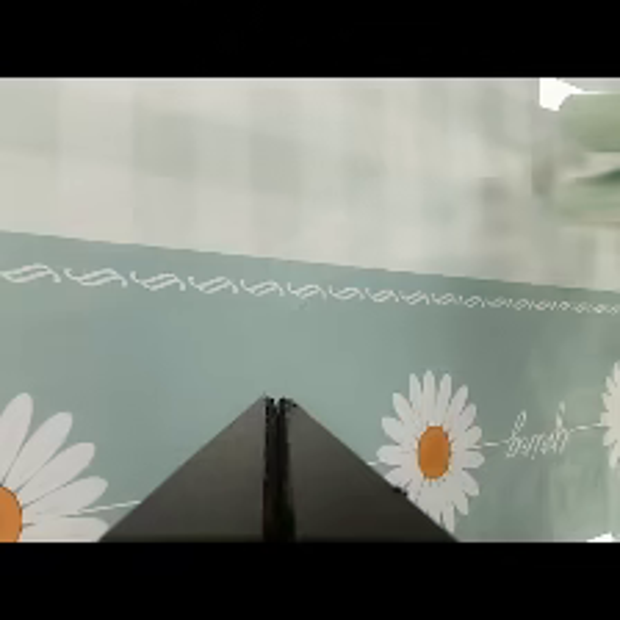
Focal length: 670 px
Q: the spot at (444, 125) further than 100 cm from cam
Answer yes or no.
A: No
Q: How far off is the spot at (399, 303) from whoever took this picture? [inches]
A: 19.0 in
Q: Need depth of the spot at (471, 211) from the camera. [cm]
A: 54.7 cm
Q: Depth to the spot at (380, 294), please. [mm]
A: 471 mm
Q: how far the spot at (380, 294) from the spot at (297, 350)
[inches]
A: 3.4 in
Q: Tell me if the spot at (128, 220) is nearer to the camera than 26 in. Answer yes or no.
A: Yes
